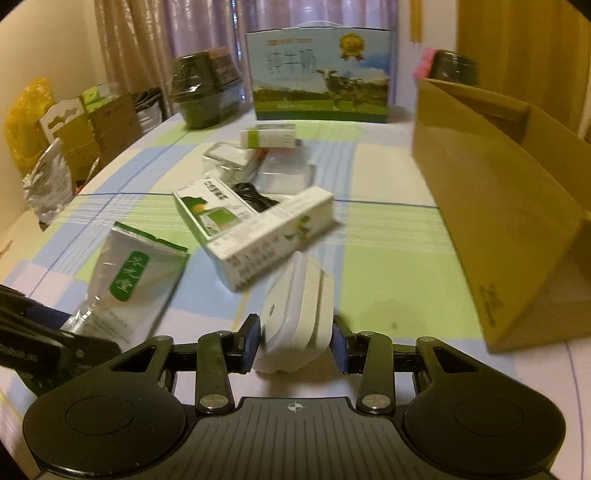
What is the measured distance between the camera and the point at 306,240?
0.850 ft

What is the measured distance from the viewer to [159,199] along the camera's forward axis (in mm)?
348

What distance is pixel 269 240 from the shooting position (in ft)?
0.738

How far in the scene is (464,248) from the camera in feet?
0.723

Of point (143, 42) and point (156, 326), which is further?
point (143, 42)

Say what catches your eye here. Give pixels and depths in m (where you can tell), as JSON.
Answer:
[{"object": "milk gift box", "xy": [321, 74], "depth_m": 0.441}, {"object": "black cable", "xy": [255, 197]}, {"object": "open cardboard box", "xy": [509, 229], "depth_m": 0.144}, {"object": "dark lidded pot", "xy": [207, 94], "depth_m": 0.471}, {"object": "small white-green carton", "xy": [267, 138], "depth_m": 0.326}]

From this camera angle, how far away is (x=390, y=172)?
35.3 cm

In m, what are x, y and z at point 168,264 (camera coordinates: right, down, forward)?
(-0.109, 0.008, 0.222)

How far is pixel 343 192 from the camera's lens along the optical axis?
32.3 centimetres

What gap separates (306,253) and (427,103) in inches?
9.77

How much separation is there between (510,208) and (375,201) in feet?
0.578

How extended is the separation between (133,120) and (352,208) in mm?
1364

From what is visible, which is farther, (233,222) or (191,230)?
(191,230)

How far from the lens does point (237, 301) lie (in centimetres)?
21.9

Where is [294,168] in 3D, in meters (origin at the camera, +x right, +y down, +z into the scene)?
(0.001, -0.117, 0.359)

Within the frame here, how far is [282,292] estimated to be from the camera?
139mm

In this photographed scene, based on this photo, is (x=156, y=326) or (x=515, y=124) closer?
(x=156, y=326)

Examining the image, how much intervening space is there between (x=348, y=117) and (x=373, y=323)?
0.447 m
